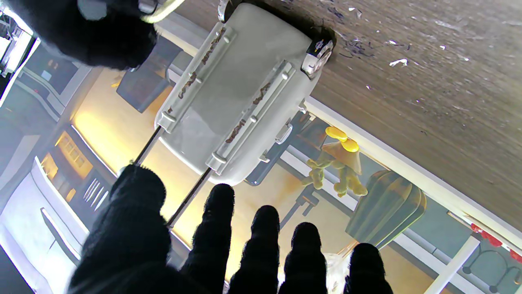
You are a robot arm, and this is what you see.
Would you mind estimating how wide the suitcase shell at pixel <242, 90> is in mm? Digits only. 206
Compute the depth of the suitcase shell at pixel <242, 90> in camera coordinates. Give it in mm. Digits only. 352
